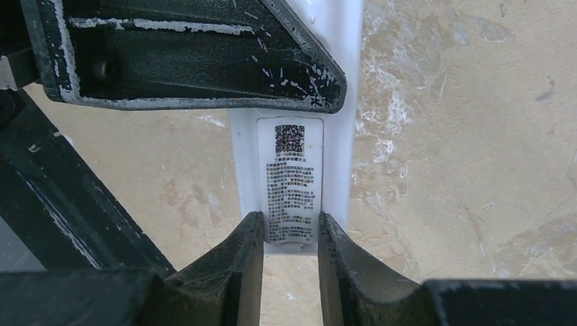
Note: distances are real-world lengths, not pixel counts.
Query: Between point (x=96, y=191) and point (x=541, y=32), how far is it?
Result: 38.9 centimeters
Query: Between point (x=543, y=135) and point (x=532, y=104), how far is it?
Result: 2.5 centimeters
Query: Between point (x=37, y=81) and point (x=501, y=148), how far is it?
Result: 29.0 centimeters
